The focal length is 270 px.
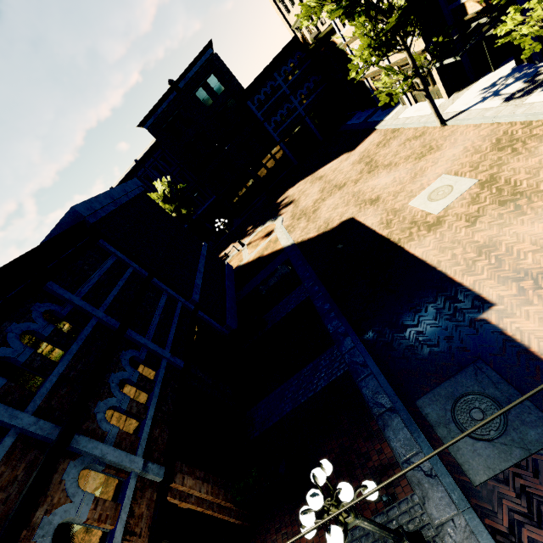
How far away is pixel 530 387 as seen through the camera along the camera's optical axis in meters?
6.09

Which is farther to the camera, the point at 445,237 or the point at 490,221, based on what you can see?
the point at 445,237

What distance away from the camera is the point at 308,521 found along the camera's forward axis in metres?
4.16

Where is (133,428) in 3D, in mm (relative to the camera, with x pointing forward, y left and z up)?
(7758, 3940, -4473)

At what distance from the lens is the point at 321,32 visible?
23.4 m

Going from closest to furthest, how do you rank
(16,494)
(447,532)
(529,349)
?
1. (16,494)
2. (447,532)
3. (529,349)

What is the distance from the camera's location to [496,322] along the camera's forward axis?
7379 mm

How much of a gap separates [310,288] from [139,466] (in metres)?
9.92

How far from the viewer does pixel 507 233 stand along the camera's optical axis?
882 cm

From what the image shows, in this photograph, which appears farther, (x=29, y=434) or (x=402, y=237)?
(x=402, y=237)

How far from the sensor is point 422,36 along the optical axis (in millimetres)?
15617

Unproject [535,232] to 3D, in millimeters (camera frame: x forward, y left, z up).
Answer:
(8219, -8000, 1169)

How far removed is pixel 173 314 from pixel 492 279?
12273 millimetres

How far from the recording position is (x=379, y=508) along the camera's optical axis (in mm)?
6438

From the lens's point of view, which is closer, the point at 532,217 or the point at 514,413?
the point at 514,413

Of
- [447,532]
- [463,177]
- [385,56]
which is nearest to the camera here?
[447,532]

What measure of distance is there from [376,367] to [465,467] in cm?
317

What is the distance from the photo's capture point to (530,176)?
961cm

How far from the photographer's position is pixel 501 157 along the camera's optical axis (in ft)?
36.6

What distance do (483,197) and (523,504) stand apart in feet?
31.6

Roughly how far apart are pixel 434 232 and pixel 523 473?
814 centimetres

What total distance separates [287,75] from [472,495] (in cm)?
3577

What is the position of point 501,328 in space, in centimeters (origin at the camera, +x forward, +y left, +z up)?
(722, -611, -152)
